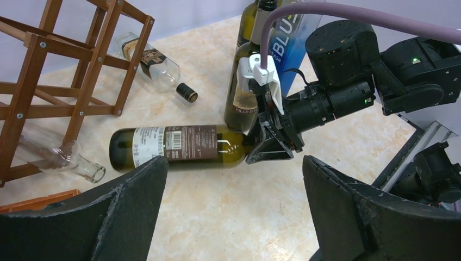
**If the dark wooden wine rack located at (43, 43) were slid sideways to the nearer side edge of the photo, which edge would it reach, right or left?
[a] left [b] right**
a

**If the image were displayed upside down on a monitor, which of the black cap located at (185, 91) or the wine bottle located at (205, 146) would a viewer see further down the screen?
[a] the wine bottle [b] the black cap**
b

